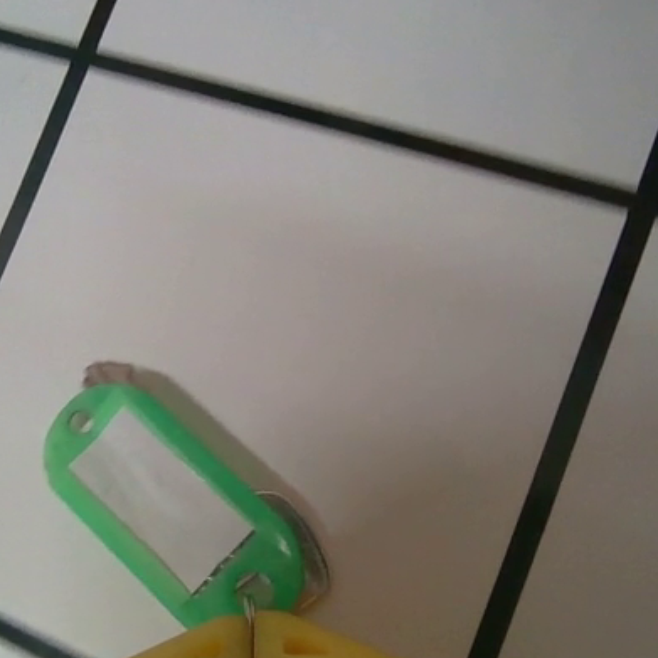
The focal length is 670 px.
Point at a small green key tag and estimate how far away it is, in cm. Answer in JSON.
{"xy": [148, 488], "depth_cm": 11.0}
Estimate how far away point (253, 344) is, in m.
0.109
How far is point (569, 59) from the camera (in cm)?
10.5
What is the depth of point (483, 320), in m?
0.102
